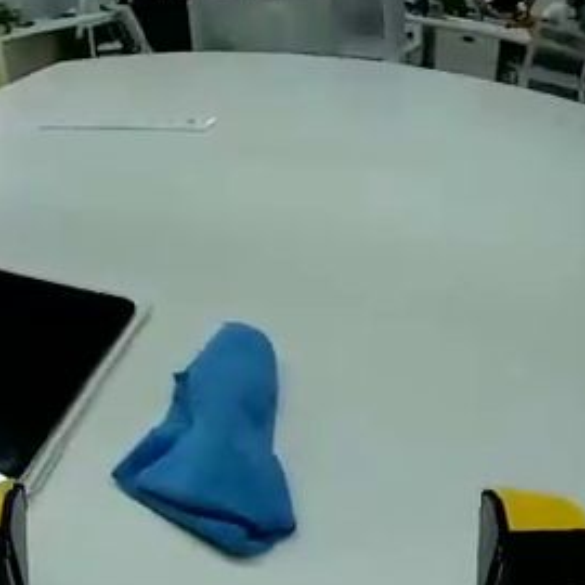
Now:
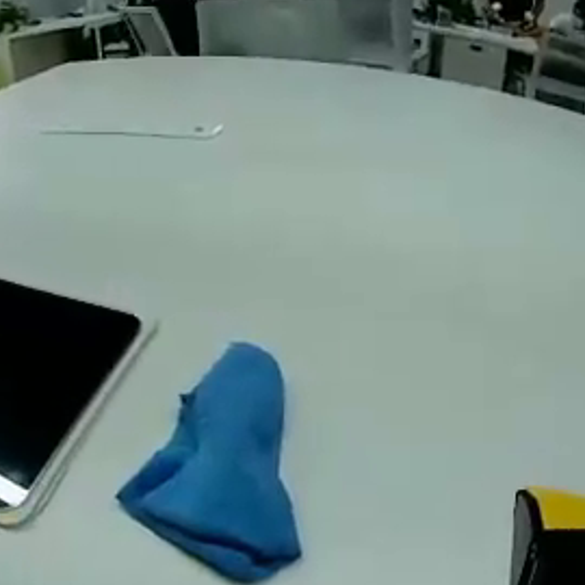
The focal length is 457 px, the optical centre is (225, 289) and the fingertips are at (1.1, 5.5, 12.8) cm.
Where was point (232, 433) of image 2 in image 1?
[225, 410]
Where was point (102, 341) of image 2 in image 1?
[98, 325]
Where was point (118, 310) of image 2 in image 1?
[113, 295]
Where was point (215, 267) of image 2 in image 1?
[208, 254]
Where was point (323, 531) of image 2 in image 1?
[318, 507]
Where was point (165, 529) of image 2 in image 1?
[160, 504]
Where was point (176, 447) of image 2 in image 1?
[170, 424]
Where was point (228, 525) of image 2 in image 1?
[223, 499]
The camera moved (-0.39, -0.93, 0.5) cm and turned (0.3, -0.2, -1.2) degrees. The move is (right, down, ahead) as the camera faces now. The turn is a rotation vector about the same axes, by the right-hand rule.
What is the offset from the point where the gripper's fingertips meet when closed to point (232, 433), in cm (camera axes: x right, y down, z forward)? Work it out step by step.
Same point in image 1: (225, 410)
Lens distortion: too large to triangulate
Estimated depth ≈ 20.7 cm
Right of the camera ≈ 0.3 cm
Down from the camera ≈ 6.8 cm
Offset = (right, down, depth) - fingertips = (0.3, 6.8, 20.7) - (1.1, 5.5, 12.8) = (-0.8, 1.3, 7.9) cm
Between the fingers? no
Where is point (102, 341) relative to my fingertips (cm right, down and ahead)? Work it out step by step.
Same point in image 1: (98, 325)
Lens distortion: small
Without the rotation = (98, 325) rotated by (-0.3, 0.2, 1.2) degrees = (99, 325)
Shift in y = 325 - 341 = -16 px
Pixels from centre = 325 - 289 = 36 px
Depth = (focal length · move down - pixels from centre · move ahead) / shift = (457 · (-0.93) - 36 · 0.5) / (-16) = (-425.01 - 18) / (-16) = -443.01 / (-16) = 27.7 cm
Right of the camera ≈ -7.7 cm
Down from the camera ≈ 3.3 cm
Offset = (right, down, depth) - fingertips = (-7.7, 3.3, 27.7) - (1.1, 5.5, 12.8) = (-8.8, -2.2, 14.9) cm
Between the fingers? no
